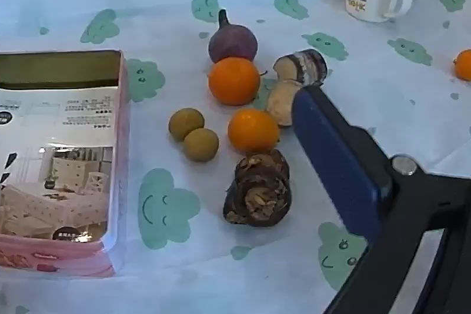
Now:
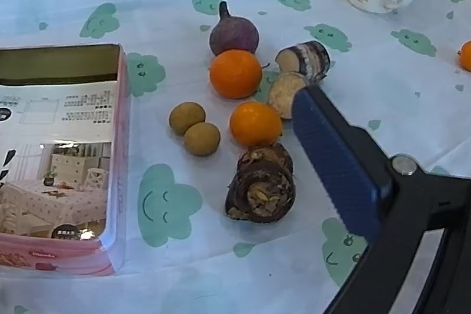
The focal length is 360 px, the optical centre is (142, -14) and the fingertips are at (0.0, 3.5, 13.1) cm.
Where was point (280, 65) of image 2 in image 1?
[277, 73]
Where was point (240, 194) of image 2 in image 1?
[238, 198]
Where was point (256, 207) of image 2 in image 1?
[254, 211]
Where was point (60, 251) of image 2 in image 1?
[61, 252]
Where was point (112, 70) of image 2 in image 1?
[112, 76]
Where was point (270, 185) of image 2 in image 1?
[267, 190]
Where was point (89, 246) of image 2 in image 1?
[90, 247]
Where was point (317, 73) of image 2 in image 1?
[314, 81]
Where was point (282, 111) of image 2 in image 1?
[280, 118]
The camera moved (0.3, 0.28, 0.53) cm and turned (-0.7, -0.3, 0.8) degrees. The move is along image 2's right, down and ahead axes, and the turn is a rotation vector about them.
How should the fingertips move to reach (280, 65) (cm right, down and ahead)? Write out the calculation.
Match in image 1: (277, 73)
Lens distortion: too large to triangulate
Depth ≈ 31.6 cm
Right of the camera ≈ 13.0 cm
Down from the camera ≈ 7.4 cm
From the fingertips = (right, down, depth) − fingertips = (13.0, 7.4, 31.6) − (0.0, 3.5, 13.1) = (13.0, 3.9, 18.5) cm
Is that point where the fingertips would close? no
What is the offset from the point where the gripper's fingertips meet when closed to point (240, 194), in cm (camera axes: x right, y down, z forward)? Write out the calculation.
Match in image 1: (238, 198)
Lens distortion: too large to triangulate
Depth ≈ 18.6 cm
Right of the camera ≈ 5.9 cm
Down from the camera ≈ 12.5 cm
From the fingertips = (right, down, depth) − fingertips = (5.9, 12.5, 18.6) − (0.0, 3.5, 13.1) = (5.9, 9.0, 5.5) cm
Is that point where the fingertips would close? no
